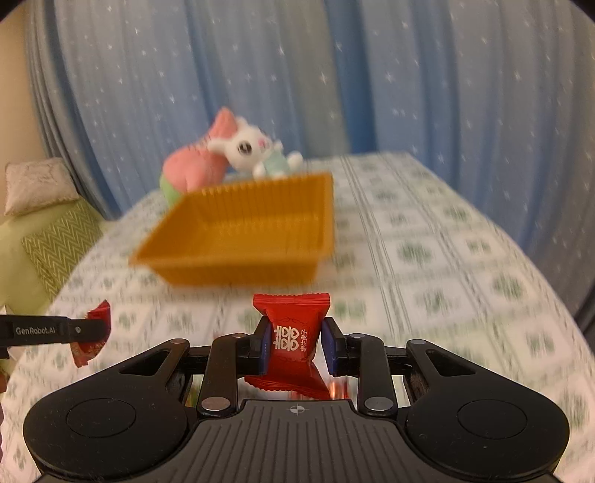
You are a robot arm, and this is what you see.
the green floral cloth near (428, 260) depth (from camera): 33.1 centimetres
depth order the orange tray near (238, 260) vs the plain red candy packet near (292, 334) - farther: the orange tray
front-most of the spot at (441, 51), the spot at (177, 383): the spot at (177, 383)
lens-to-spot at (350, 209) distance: 46.1 centimetres
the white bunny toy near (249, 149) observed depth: 52.4 centimetres
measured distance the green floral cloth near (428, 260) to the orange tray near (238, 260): 23.4 centimetres
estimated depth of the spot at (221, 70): 68.9 centimetres
